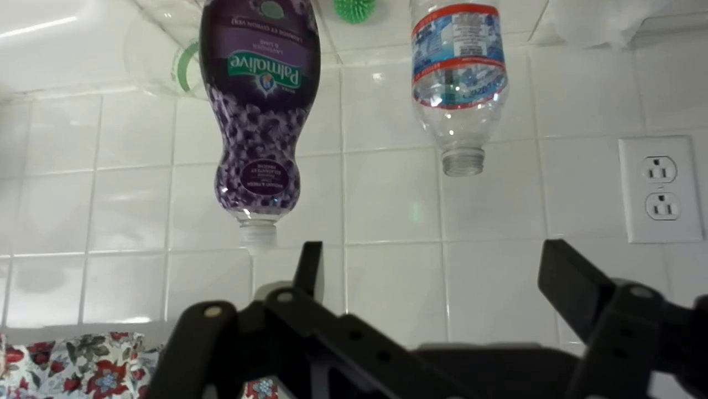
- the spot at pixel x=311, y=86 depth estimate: 34.7cm.
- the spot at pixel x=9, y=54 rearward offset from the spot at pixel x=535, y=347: 36.1cm.
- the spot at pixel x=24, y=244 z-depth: 53.3cm.
